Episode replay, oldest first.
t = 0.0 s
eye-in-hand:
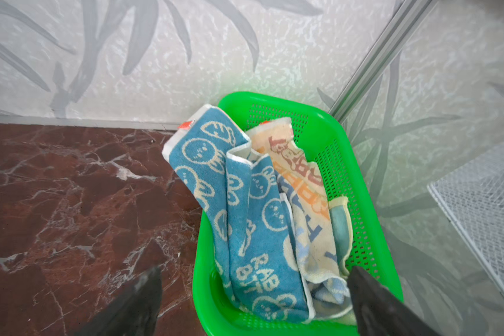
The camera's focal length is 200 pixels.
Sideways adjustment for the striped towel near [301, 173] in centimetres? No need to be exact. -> Right 11 cm
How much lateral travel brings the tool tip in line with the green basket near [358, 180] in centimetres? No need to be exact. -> Right 19 cm
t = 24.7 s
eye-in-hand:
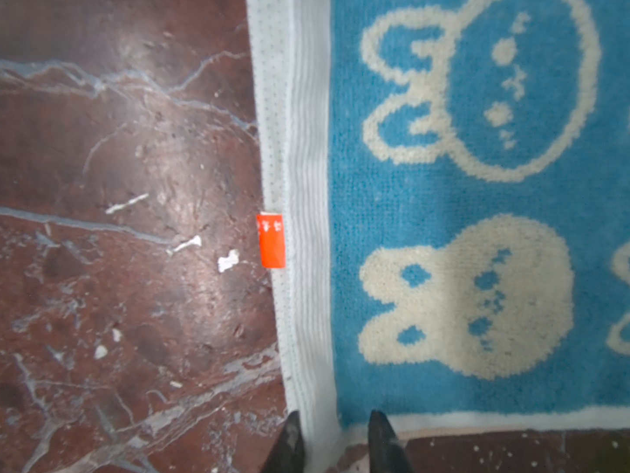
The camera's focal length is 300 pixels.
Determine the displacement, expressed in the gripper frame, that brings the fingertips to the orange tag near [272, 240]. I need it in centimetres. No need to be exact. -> Left 2 cm / up 5 cm / forward 2 cm
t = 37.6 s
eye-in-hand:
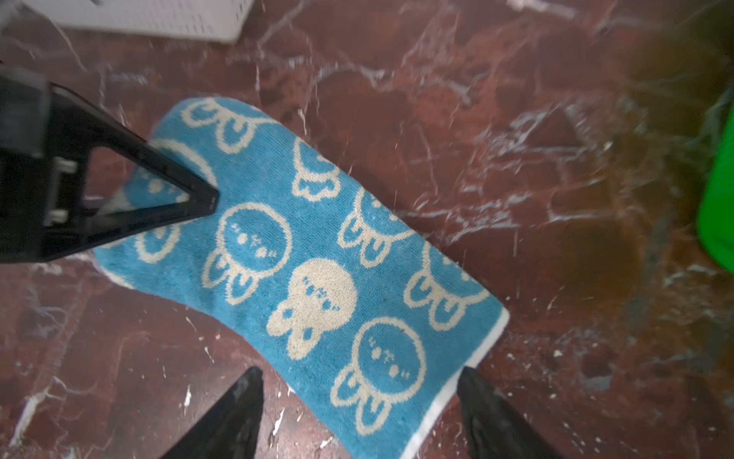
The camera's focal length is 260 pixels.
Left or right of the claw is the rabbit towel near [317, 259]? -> Left
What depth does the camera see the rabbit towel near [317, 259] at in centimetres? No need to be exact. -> Approximately 18 cm
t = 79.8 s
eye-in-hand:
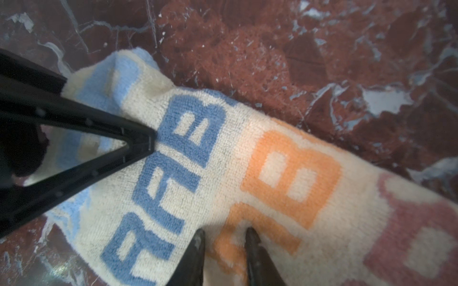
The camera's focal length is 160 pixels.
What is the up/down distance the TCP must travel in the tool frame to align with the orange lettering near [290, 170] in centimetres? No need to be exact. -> Up 4 cm
